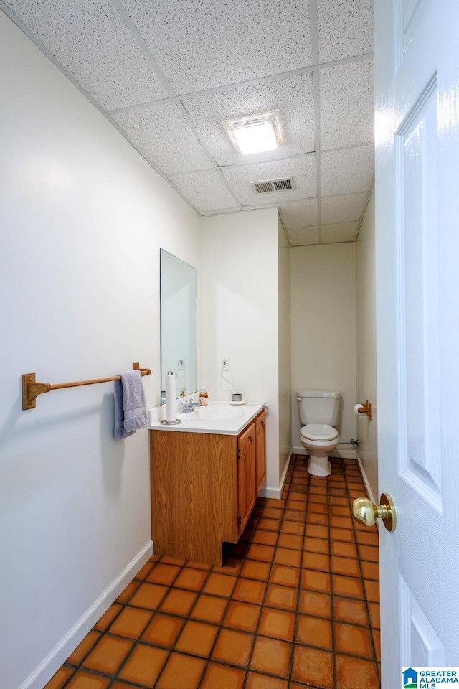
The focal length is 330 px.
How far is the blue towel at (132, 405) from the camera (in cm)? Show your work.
Opposite edges: (130, 371), (130, 435)
Real size ≈ 33.5 cm
Size in the image = 435 − 371 = 64 px
Depth = focal length × real size / size in the image = 330 × 33.5 / 64 = 172.7 cm
